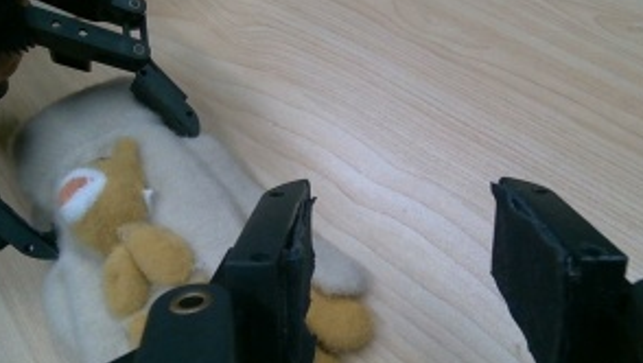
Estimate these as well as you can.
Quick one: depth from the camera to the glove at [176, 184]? 20.0 centimeters
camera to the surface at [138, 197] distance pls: 18.9 centimeters
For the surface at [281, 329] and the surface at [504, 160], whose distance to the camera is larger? The surface at [504, 160]
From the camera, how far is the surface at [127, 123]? 22.3 centimeters
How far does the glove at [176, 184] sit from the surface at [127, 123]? 4.5 centimeters
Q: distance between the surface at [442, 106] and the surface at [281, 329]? 20.1 centimeters
